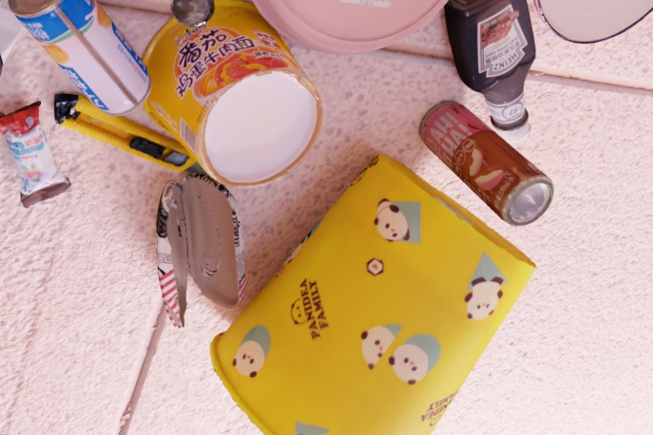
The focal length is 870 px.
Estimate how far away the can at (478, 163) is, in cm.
84.4
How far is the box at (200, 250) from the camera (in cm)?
81.4
